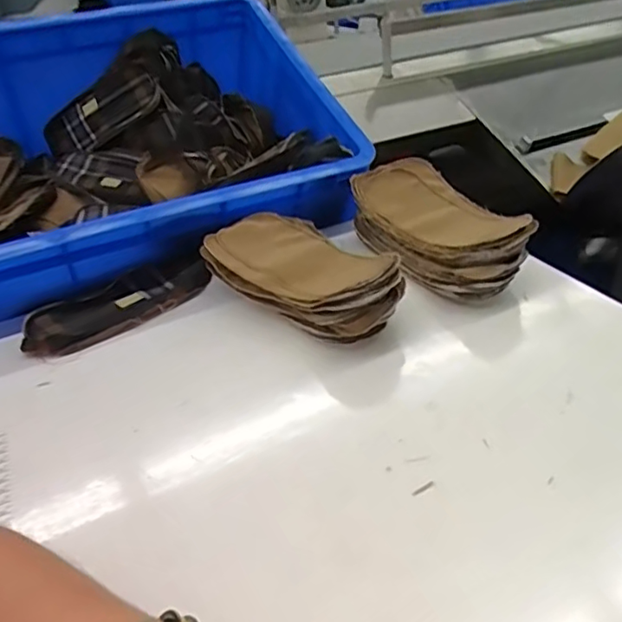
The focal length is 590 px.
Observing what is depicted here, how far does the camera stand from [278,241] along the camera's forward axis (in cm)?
55.9

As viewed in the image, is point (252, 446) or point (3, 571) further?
point (252, 446)

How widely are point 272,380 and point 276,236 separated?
161 millimetres

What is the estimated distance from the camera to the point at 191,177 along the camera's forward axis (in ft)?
2.429

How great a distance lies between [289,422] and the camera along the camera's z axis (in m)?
0.459

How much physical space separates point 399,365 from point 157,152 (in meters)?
0.437

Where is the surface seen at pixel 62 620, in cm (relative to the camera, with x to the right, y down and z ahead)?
(-10.1, 12.6, 24.0)

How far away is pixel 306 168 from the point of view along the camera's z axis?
0.622 meters

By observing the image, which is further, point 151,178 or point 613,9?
point 613,9

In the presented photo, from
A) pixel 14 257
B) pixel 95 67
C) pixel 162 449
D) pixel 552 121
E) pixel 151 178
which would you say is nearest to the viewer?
pixel 162 449

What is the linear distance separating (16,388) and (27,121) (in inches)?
20.26

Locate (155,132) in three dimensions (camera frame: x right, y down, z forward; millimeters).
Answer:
(-198, -227, 749)

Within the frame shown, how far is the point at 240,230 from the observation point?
573 mm

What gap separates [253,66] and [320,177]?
0.303 meters

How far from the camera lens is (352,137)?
669 mm

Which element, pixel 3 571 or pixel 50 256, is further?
pixel 50 256

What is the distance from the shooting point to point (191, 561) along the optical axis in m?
0.444

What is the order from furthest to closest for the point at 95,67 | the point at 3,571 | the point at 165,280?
1. the point at 95,67
2. the point at 165,280
3. the point at 3,571

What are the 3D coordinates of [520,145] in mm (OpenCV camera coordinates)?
(348, -276, 980)

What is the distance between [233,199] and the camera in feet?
1.977

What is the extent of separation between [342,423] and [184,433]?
12.3 centimetres

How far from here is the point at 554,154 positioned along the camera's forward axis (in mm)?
973

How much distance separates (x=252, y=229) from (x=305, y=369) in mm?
170
